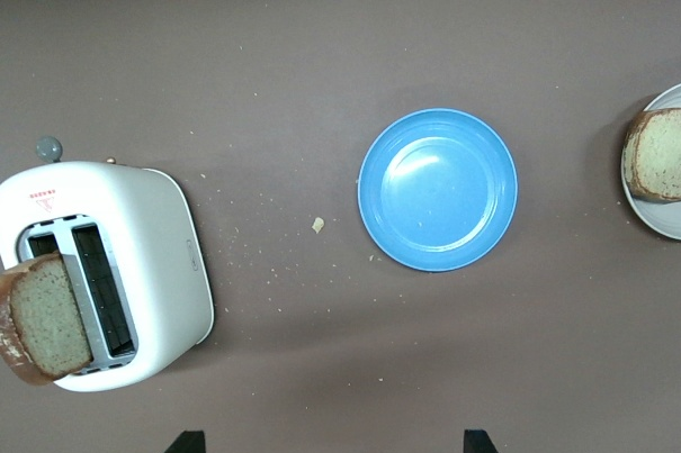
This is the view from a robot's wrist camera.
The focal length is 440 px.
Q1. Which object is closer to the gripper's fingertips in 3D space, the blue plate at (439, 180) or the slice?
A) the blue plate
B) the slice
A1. B

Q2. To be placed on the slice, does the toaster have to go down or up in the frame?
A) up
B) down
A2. B

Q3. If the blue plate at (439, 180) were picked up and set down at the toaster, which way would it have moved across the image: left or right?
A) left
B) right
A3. A

